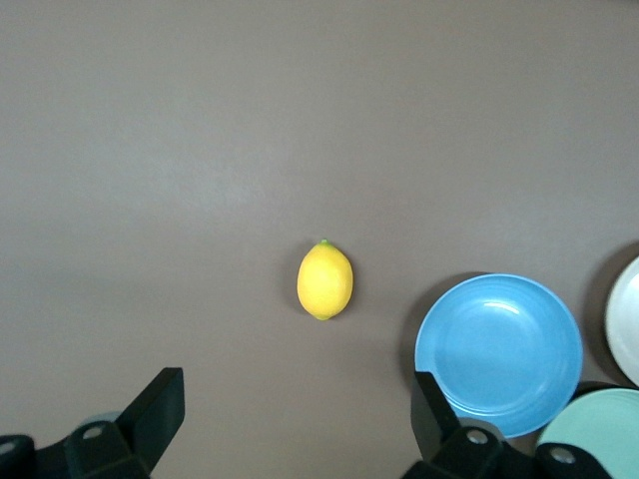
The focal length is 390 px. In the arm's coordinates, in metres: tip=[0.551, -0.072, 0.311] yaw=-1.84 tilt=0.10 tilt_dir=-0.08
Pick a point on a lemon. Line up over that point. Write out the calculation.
Lemon: at (324, 276)
Going straight down, the gripper lands at: (318, 302)
Offset right in the picture: about 0.008 m
Offset up in the picture: about 0.028 m
Picture right, in the arm's axes = (cos(yaw), sin(yaw)) = (cos(-1.84), sin(-1.84)) = (-0.266, -0.964)
Picture up, in the arm's axes = (-sin(yaw), cos(yaw)) = (0.964, -0.266)
Move = offset right * picture right + offset up * picture up = 0.008 * (-0.266, -0.964) + 0.028 * (0.964, -0.266) = (0.025, -0.015) m
Target = tip + move = (0.551, -0.072) + (0.025, -0.015) = (0.576, -0.087) m
Distance to move = sqrt(0.025^2 + (-0.015)^2) = 0.029 m
Lined up already (within 0.02 m)? 0.029 >= 0.02, so no
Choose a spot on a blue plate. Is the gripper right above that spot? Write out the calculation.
Blue plate: at (500, 339)
Going straight down, the gripper lands at: (318, 302)
Offset right in the picture: about 0.221 m
Offset up in the picture: about -0.057 m
Picture right, in the arm's axes = (cos(yaw), sin(yaw)) = (cos(-1.84), sin(-1.84)) = (-0.266, -0.964)
Picture up, in the arm's axes = (-sin(yaw), cos(yaw)) = (0.964, -0.266)
Move = offset right * picture right + offset up * picture up = 0.221 * (-0.266, -0.964) + (-0.057) * (0.964, -0.266) = (-0.114, -0.198) m
Target = tip + move = (0.551, -0.072) + (-0.114, -0.198) = (0.437, -0.270) m
Distance to move = sqrt((-0.114)^2 + (-0.198)^2) = 0.228 m
Lined up (within 0.02 m)? 0.228 >= 0.02, so no
